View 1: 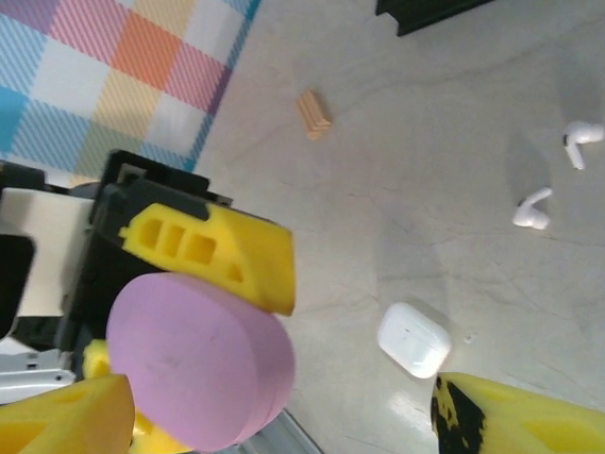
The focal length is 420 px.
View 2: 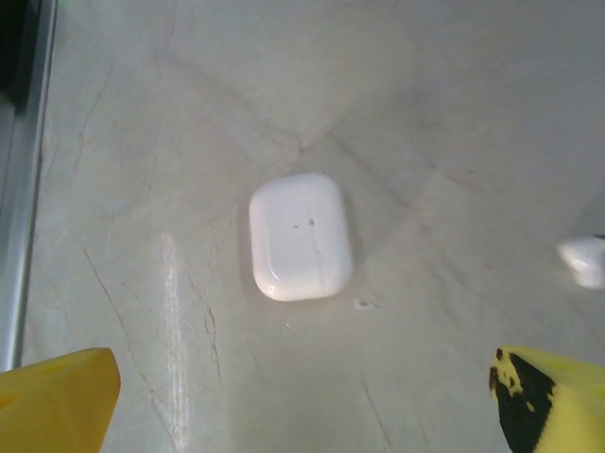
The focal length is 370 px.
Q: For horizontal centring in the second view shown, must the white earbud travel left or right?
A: left
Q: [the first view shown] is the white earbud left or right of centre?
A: right
